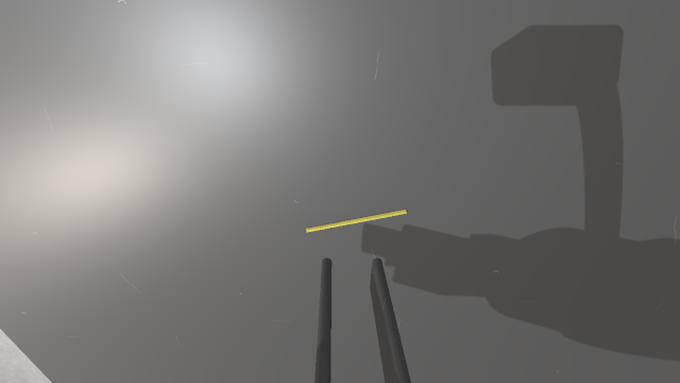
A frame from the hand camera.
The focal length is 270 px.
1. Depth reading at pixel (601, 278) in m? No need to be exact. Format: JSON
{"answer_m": 0.19}
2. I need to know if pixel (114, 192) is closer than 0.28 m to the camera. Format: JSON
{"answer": true}
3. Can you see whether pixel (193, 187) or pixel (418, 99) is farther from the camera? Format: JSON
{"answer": "pixel (193, 187)"}
